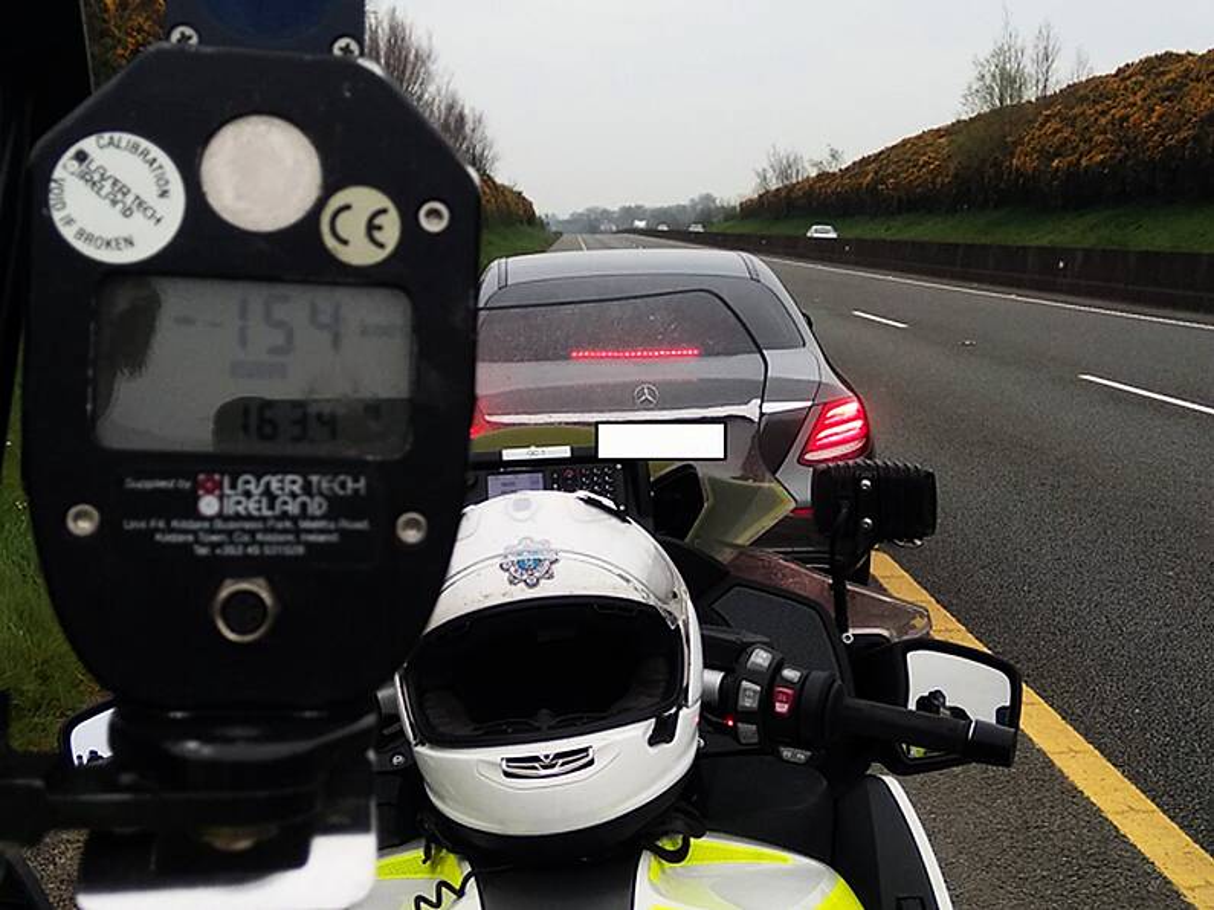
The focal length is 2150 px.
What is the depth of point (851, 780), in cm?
207.3
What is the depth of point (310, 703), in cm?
119.4
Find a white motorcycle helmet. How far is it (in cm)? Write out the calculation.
Position in the image: (553, 678)
Opposite edges: (541, 855), (568, 495)
Size in pixels = sqrt((568 - 541)**2 + (855 - 495)**2) = 361 px
True size ~ 29.6 cm
Distance from the camera = focal length * true size / size in pixels = 2150 * 29.6 / 361 = 176.3 cm
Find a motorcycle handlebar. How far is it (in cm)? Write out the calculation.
Position in the image: (851, 719)
Opposite edges: (704, 695), (1013, 747)
Size in pixels = sqrt((1013 - 704)**2 + (747 - 695)**2) = 313 px
True size ~ 25.5 cm
Distance from the camera = focal length * true size / size in pixels = 2150 * 25.5 / 313 = 175.2 cm
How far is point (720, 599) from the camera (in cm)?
232.1
